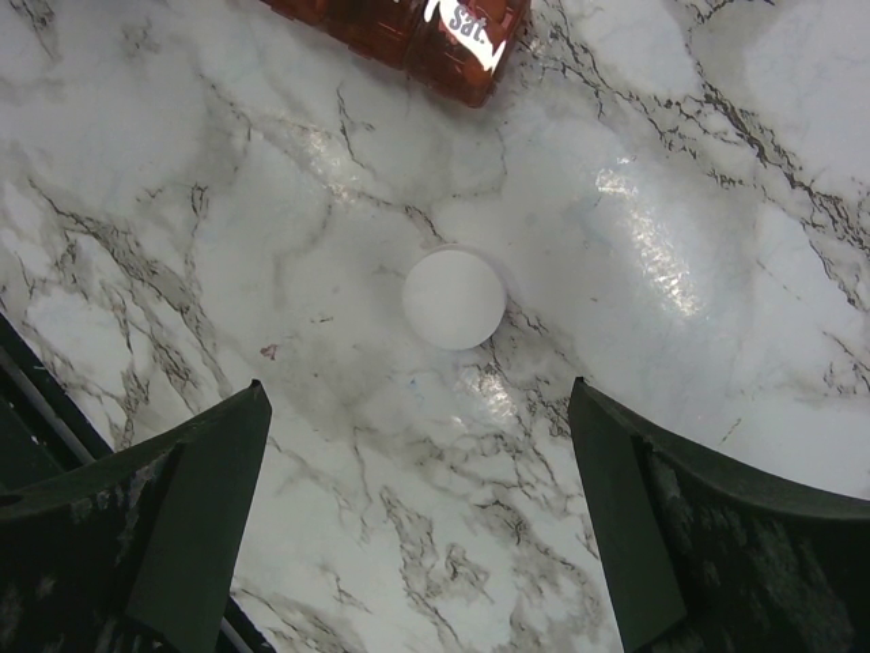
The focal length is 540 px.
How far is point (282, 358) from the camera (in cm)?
23.2
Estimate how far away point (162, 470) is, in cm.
9.3
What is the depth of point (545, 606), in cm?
24.6
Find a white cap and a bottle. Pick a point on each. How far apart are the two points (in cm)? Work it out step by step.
White cap: pixel (454, 298), depth ≈ 20.2 cm
Bottle: pixel (451, 44), depth ≈ 16.1 cm
Gap in the image plane ≈ 7.5 cm
Depth gap = 20.2 − 16.1 = 4.1 cm
Distance = √(gap in the image plane² + depth gap²) = √(7.5² + 4.1²) = 8.5 cm
